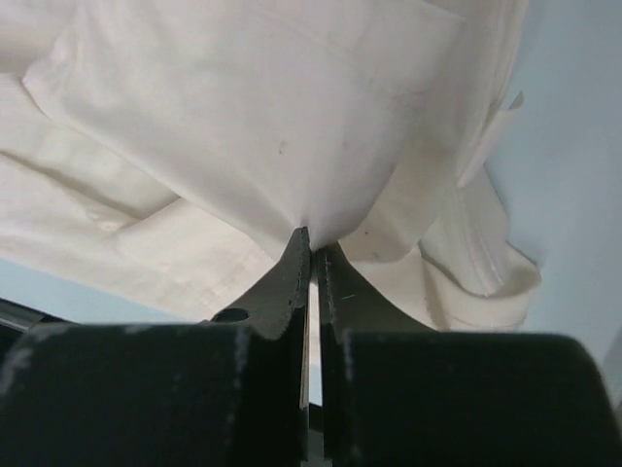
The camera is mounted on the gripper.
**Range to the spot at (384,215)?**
0.175 metres

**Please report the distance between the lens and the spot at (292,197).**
0.184 metres

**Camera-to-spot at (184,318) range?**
0.270 metres

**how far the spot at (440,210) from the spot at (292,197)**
0.069 metres

